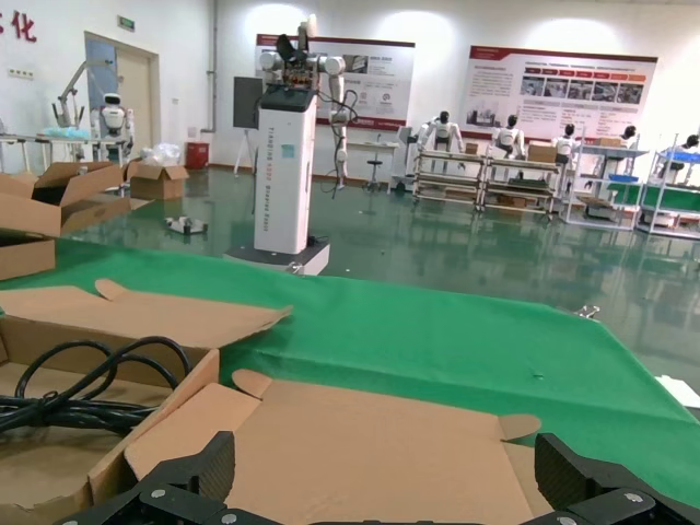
[request] how far between the spot at (42, 377) and the spot at (291, 98)
(A) 9.964 meters (B) 4.767 meters (C) 2.280 meters (D) 20.830 meters
[reply] C
[request] Could you work out the distance between the spot at (366, 181) and the spot at (316, 389)?
(A) 10.286 meters (B) 6.422 meters
[reply] B
[request] What's the depth to the spot at (159, 478)?
(A) 0.116 meters (B) 0.024 meters (C) 0.053 meters
[reply] A
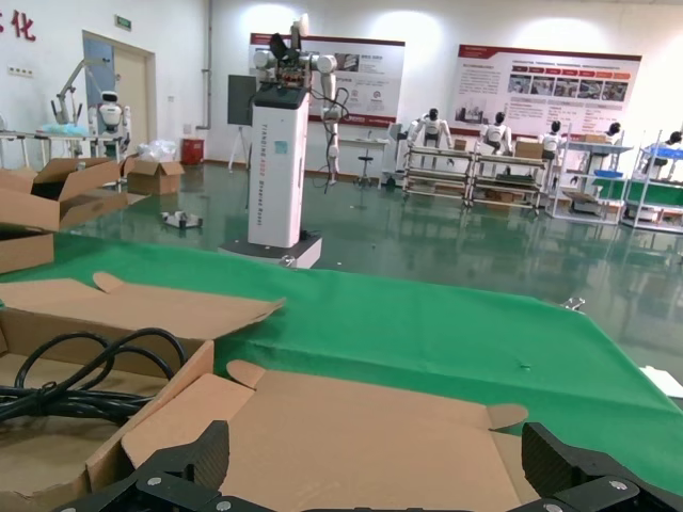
[request] how far between the spot at (322, 473) and the spot at (228, 175)
(A) 4.275 meters (B) 6.759 meters
[reply] B
[request] Could you work out the distance between the spot at (370, 154) and the spot at (577, 21)?
(A) 2.135 meters (B) 3.348 meters
[reply] B
[request] What's the depth to the spot at (589, 129)?
(A) 5.967 meters (B) 3.628 meters (C) 9.816 meters (D) 16.147 meters
[reply] A
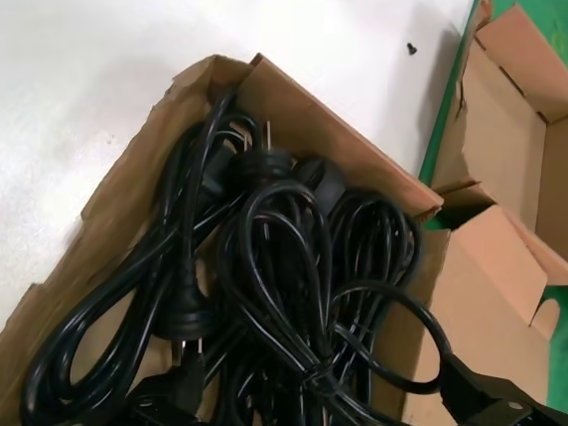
[request] how far between the spot at (411, 343) and the spot at (81, 380)
(A) 0.106 meters (B) 0.030 meters (C) 0.057 meters (D) 0.200 meters
[reply] D
[request] Could you work out the distance between the spot at (439, 79) and the spot at (314, 310)?
(A) 0.222 meters (B) 0.329 meters
[reply] B
[request] What's the depth to the spot at (92, 0)?
(A) 0.246 meters (B) 0.534 meters
[reply] A
